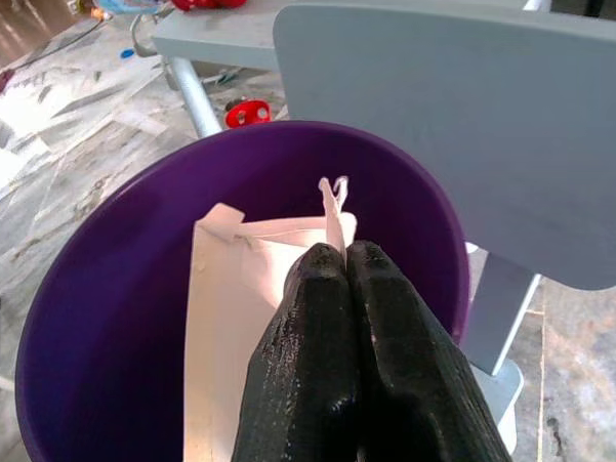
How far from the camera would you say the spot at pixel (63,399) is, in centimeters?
27.6 cm.
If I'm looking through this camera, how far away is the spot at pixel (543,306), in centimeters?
80.9 cm.
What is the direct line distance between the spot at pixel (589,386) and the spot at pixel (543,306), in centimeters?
15.5 cm.
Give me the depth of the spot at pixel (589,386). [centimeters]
71.0 cm.
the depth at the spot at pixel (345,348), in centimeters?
6.1 cm.
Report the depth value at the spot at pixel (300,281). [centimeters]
7.3 cm.
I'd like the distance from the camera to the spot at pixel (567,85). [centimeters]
25.8 cm.
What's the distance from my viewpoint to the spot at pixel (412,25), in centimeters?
30.2 cm.
